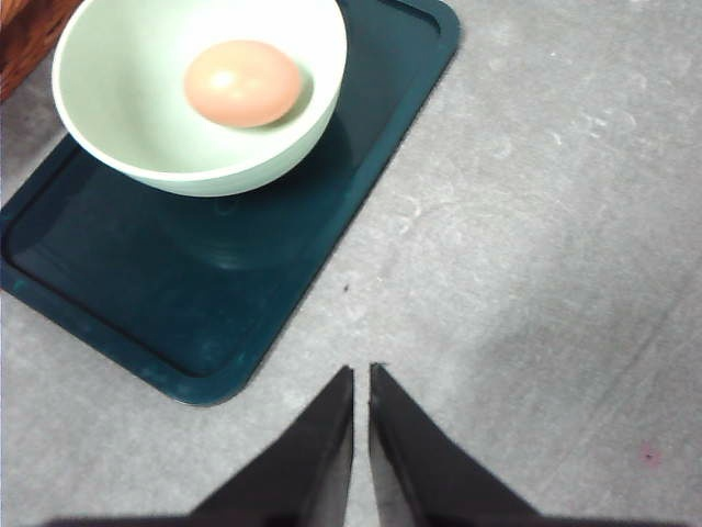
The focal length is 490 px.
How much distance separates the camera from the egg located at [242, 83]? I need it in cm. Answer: Around 24.6 cm
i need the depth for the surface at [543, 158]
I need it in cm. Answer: Around 27.5 cm
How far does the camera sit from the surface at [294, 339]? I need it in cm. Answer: Around 24.5 cm
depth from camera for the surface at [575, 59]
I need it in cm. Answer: Around 29.5 cm
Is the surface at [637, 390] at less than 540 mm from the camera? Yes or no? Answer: Yes
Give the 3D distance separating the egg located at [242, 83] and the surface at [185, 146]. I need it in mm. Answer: Around 52 mm
